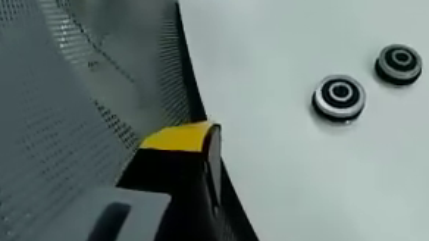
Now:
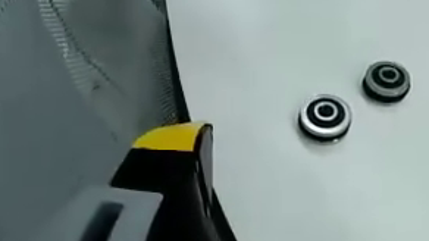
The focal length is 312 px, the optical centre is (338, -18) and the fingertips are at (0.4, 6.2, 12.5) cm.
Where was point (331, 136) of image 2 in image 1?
[344, 117]
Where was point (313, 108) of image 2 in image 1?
[328, 88]
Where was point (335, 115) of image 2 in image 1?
[350, 96]
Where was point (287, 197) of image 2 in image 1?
[300, 179]
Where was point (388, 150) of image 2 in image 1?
[400, 133]
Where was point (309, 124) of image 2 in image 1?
[323, 104]
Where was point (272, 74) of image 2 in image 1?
[284, 55]
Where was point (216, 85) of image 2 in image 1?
[226, 69]
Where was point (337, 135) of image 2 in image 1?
[350, 117]
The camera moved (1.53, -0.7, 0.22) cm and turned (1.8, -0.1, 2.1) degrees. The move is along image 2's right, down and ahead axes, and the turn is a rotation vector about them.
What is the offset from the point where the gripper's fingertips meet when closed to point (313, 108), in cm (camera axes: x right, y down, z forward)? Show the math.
Same point in image 1: (328, 88)
Lens distortion: small
Corrected for the turn = (328, 88) rotated by (-1.8, 0.1, -2.1) degrees = (333, 99)
Disparity in x = 333 - 313 = 20 px
Pixels from centre = 333 - 338 = -5 px
Depth = (focal length · move right - pixels from centre · move ahead) / disparity = (312 · 1.53 - (-5) · 0.22) / 20 = (477.36 - (-1.1)) / 20 = 478.46 / 20 = 23.9 cm
Right of the camera ≈ -2.0 cm
Down from the camera ≈ 10.3 cm
From the fingertips = (right, down, depth) - fingertips = (-2.0, 10.3, 23.9) - (0.4, 6.2, 12.5) = (-2.4, 4.1, 11.4) cm
Between the fingers? no
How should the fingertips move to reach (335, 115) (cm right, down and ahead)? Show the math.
Same point in image 1: (350, 96)
Lens distortion: large, but it has little effect on this depth
Corrected for the turn = (350, 96) rotated by (-1.8, 0.1, -2.1) degrees = (355, 107)
Disparity in x = 355 - 335 = 20 px
Pixels from centre = 355 - 338 = 17 px
Depth = (focal length · move right - pixels from centre · move ahead) / disparity = (312 · 1.53 - 17 · 0.22) / 20 = (477.36 - 3.74) / 20 = 473.62 / 20 = 23.7 cm
Right of the camera ≈ -0.2 cm
Down from the camera ≈ 10.8 cm
From the fingertips = (right, down, depth) - fingertips = (-0.2, 10.8, 23.7) - (0.4, 6.2, 12.5) = (-0.6, 4.6, 11.2) cm
Between the fingers? no
